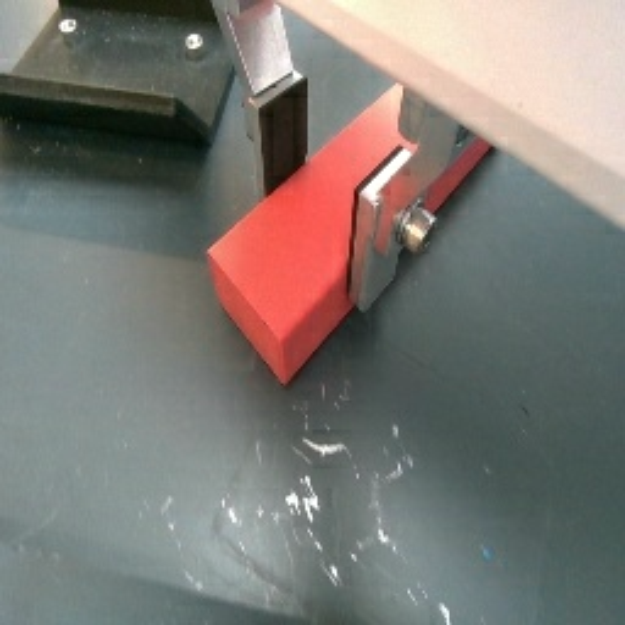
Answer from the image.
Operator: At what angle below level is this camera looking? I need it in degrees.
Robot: 58°
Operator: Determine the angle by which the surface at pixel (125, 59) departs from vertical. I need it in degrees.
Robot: 89°
